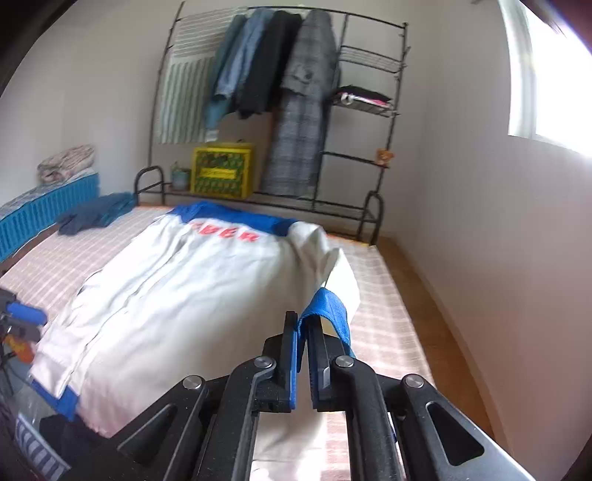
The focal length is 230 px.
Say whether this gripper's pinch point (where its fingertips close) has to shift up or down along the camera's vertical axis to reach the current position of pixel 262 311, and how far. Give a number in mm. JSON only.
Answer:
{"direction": "down", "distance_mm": 56}

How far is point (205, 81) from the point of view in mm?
910

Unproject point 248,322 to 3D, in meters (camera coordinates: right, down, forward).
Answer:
(-0.078, 0.105, 0.342)

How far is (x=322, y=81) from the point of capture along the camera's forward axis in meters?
0.850

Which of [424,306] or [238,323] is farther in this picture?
[424,306]

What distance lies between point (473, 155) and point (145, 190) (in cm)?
191.5

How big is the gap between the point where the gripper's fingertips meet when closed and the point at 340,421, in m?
0.203

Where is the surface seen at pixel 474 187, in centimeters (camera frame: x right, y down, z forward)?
(86.3, -33.5, 82.9)

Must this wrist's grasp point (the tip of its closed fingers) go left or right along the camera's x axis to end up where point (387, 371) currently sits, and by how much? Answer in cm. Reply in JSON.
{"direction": "right", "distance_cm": 14.1}

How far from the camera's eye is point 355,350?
0.338m

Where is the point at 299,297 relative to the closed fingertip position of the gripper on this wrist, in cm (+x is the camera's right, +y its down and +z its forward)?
(0.2, 3.9, 27.7)

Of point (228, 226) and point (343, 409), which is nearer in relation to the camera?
point (343, 409)

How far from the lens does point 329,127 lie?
1.344 m

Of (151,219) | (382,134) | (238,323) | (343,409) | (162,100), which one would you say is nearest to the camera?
(343,409)

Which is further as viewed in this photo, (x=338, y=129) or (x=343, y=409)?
(x=338, y=129)

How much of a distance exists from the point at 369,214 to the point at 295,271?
0.950 meters

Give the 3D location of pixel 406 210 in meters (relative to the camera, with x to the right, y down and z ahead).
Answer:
(0.808, -0.338, 1.537)

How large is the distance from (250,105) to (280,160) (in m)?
0.288

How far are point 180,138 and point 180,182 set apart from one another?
268 millimetres

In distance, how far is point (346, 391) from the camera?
67 millimetres

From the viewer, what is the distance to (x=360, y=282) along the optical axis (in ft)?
1.720

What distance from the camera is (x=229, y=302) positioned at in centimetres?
36.9

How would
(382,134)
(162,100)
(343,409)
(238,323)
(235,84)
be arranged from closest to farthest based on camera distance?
(343,409)
(238,323)
(235,84)
(162,100)
(382,134)

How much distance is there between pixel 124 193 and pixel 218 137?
2.421 feet

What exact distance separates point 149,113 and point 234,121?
89.4cm

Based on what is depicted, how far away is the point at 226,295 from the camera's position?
38.2cm

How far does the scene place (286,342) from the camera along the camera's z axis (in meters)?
0.092
